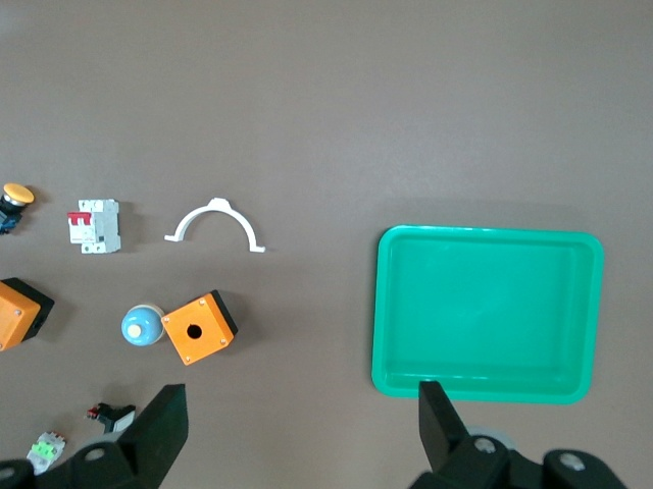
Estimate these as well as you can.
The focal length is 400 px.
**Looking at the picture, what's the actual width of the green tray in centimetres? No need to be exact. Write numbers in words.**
thirty-three centimetres

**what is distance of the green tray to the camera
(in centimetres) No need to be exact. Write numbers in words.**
sixty-one centimetres

